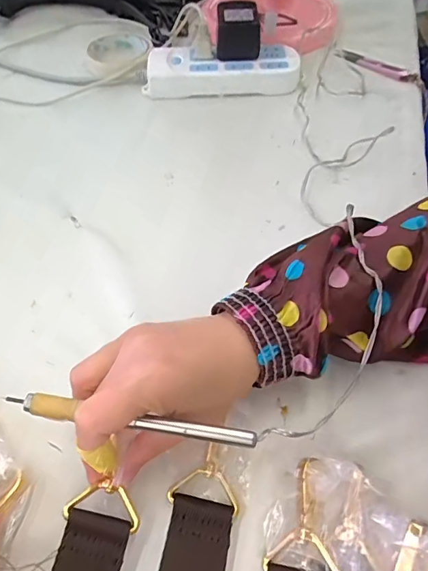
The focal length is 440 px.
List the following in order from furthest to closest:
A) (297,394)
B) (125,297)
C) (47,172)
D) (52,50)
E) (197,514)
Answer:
(52,50) > (47,172) > (125,297) > (297,394) > (197,514)

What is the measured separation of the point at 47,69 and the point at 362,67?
0.41m

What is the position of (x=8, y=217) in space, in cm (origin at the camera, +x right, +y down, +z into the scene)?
(-20.1, -6.7, 42.6)

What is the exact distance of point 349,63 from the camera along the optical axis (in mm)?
569

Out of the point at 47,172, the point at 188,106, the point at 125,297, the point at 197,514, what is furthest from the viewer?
the point at 188,106

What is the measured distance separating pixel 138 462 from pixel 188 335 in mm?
79

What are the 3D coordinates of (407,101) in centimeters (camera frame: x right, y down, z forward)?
(22.2, -21.1, 51.2)

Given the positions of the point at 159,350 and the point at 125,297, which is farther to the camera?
the point at 125,297

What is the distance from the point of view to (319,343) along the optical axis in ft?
0.87

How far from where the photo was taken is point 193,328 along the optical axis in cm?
26.3

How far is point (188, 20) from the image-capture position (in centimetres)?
62.9

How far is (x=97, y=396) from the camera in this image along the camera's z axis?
0.22 metres

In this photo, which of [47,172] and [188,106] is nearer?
[47,172]

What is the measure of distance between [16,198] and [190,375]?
1.026 feet

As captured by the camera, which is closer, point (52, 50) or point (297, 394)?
point (297, 394)

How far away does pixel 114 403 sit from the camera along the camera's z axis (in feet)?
0.72

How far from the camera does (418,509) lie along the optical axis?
258mm

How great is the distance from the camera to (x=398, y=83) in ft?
1.74

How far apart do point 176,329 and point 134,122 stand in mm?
338

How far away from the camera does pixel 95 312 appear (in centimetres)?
34.8

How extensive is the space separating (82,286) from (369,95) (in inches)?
15.89

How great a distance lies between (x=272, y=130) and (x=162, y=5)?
0.31m

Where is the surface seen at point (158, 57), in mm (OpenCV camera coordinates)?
(-68, -276, 533)
